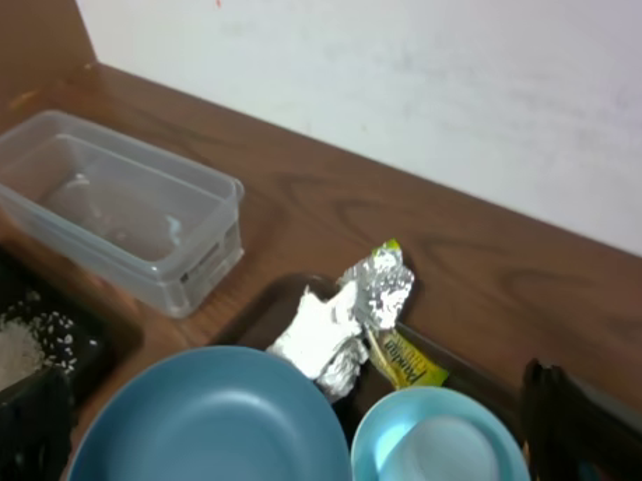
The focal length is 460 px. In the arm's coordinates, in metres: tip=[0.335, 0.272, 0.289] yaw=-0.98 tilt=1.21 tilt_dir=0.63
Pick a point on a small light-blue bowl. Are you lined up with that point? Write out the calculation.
Small light-blue bowl: at (417, 403)
Going straight down, the gripper lands: below the picture
Error right in the picture: about 0.077 m
Error up in the picture: about 0.112 m
Picture right, in the arm's axes = (cos(yaw), sin(yaw)) = (cos(-0.98), sin(-0.98)) = (0.557, -0.830)
Picture up, in the arm's axes = (-sin(yaw), cos(yaw)) = (0.830, 0.557)
Move = error right * picture right + error up * picture up = 0.077 * (0.557, -0.830) + 0.112 * (0.830, 0.557) = (0.136, -0.002) m
Goal = tip + move = (0.335, 0.272) + (0.136, -0.002) = (0.471, 0.270) m
Length of the move = sqrt(0.136^2 + (-0.002)^2) = 0.136 m
Lined up (within 0.02 m)? 0.136 >= 0.02, so no
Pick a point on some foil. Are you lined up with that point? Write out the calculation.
Foil: at (382, 276)
Going straight down, the gripper lands: below the picture
Error right in the picture: about 0.067 m
Error up in the picture: about 0.239 m
Picture right, in the arm's axes = (cos(yaw), sin(yaw)) = (cos(-0.98), sin(-0.98)) = (0.557, -0.830)
Picture up, in the arm's axes = (-sin(yaw), cos(yaw)) = (0.830, 0.557)
Move = error right * picture right + error up * picture up = 0.067 * (0.557, -0.830) + 0.239 * (0.830, 0.557) = (0.236, 0.078) m
Goal = tip + move = (0.335, 0.272) + (0.236, 0.078) = (0.571, 0.350) m
Length of the move = sqrt(0.236^2 + 0.078^2) = 0.249 m
Lined up (within 0.02 m)? 0.249 >= 0.02, so no
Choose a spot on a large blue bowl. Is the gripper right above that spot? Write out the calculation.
Large blue bowl: at (217, 424)
Going straight down, the gripper lands: below the picture
Error right in the picture: about -0.087 m
Error up in the picture: about 0.116 m
Picture right, in the arm's axes = (cos(yaw), sin(yaw)) = (cos(-0.98), sin(-0.98)) = (0.557, -0.830)
Picture up, in the arm's axes = (-sin(yaw), cos(yaw)) = (0.830, 0.557)
Move = error right * picture right + error up * picture up = -0.087 * (0.557, -0.830) + 0.116 * (0.830, 0.557) = (0.048, 0.137) m
Goal = tip + move = (0.335, 0.272) + (0.048, 0.137) = (0.383, 0.409) m
Length of the move = sqrt(0.048^2 + 0.137^2) = 0.145 m
Lined up (within 0.02 m)? 0.145 >= 0.02, so no
